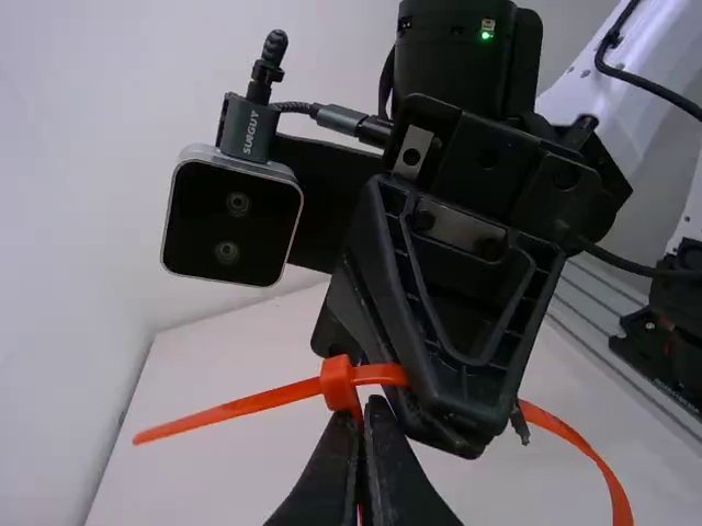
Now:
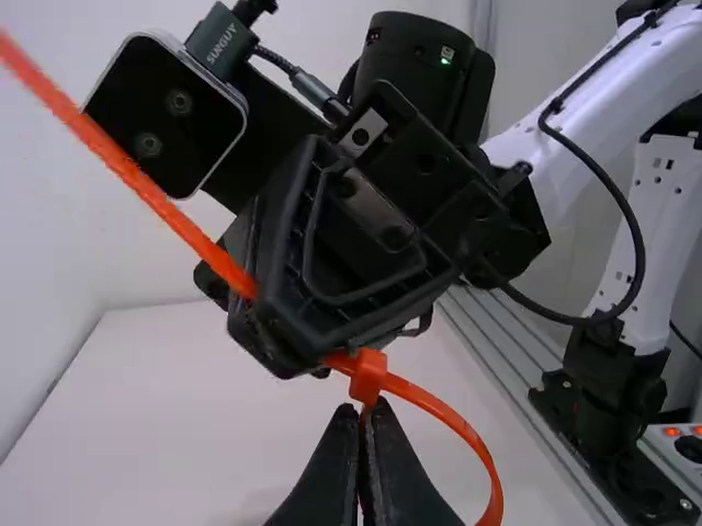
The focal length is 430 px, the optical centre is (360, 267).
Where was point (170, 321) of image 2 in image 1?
[219, 334]
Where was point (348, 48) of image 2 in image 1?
[343, 15]
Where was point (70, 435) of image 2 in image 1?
[150, 466]
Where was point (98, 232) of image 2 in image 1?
[131, 260]
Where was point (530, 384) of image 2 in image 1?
[608, 332]
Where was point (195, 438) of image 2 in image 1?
[272, 450]
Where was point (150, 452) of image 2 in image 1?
[231, 471]
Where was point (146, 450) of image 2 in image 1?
[226, 470]
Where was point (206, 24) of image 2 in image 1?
moved
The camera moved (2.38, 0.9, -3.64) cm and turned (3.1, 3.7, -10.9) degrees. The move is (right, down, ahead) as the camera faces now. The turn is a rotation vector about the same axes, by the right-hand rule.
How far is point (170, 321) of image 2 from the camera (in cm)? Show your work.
In image 1: (219, 334)
Lens distortion: small
Corrected for the turn = (219, 334) rotated by (-3.1, -3.7, 10.9) degrees = (174, 328)
Disparity in y = 328 - 321 = 7 px, too small to triangulate
Estimated depth ≈ 84.7 cm
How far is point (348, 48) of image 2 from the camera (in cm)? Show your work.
In image 1: (343, 15)
Lens distortion: small
Corrected for the turn = (343, 15) rotated by (-3.1, -3.7, 10.9) degrees = (361, 44)
Disparity in x = 361 - 348 = 13 px
Pixels from centre = 361 - 360 = 1 px
Depth = (focal length · move right - pixels from centre · move ahead) / disparity = (430 · 2.38 - 1 · (-3.64)) / 13 = (1023.4 - (-3.64)) / 13 = 1027.04 / 13 = 79.0 cm
